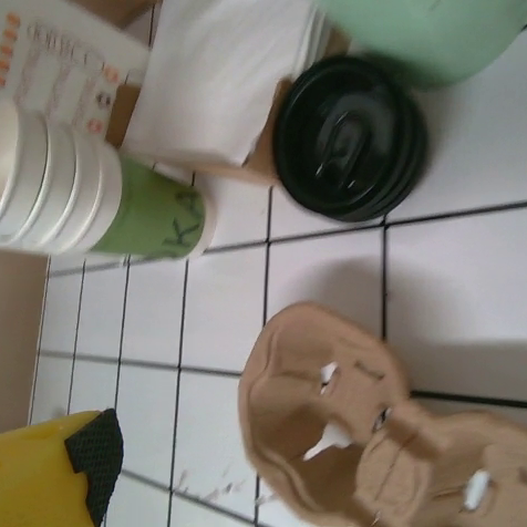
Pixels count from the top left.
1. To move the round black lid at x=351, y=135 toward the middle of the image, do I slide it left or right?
Left
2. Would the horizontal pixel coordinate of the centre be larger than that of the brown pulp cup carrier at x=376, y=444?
No
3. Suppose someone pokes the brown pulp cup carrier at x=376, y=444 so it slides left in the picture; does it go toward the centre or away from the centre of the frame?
Toward the centre
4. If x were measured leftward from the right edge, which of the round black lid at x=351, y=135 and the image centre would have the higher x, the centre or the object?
The centre
